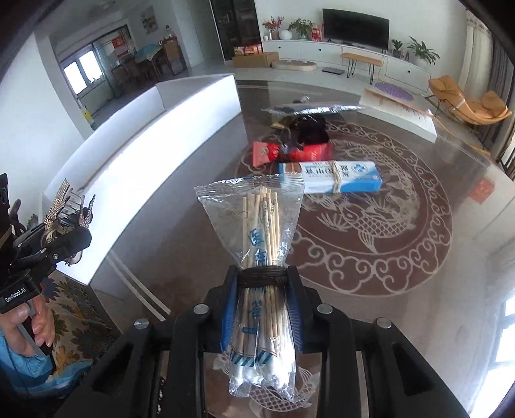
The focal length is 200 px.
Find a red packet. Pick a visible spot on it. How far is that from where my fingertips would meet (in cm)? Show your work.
Where the fingertips would meet: at (262, 275), depth ≈ 12.9 cm
Red packet: at (264, 153), depth ≈ 29.2 cm
Ahead = object depth - fingertip depth = 29.2 - 12.9 = 16.3 cm
Right of the fingertips ≈ 0.5 cm
Down from the fingertips ≈ -13.9 cm
Distance = √(ahead² + right² + down²) = √(16.3² + 0.5² + (-13.9)²) = 21.4 cm
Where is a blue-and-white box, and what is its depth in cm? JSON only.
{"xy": [332, 177], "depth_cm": 24.5}
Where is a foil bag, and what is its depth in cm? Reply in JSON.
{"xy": [312, 110], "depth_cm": 29.6}
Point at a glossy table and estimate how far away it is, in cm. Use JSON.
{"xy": [402, 289], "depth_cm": 17.5}
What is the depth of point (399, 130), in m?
0.329
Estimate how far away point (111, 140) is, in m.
0.417
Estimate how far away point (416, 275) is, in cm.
17.9
